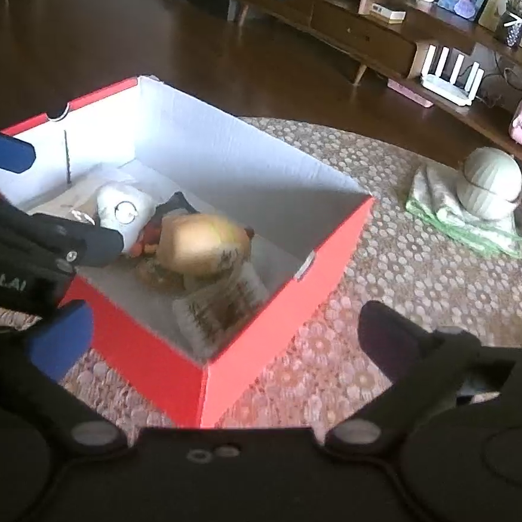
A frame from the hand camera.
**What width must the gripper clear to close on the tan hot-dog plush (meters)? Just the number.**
0.049

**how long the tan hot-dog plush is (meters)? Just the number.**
0.072

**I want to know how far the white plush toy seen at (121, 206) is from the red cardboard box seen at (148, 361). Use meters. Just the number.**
0.148

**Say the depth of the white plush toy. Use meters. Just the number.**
0.364

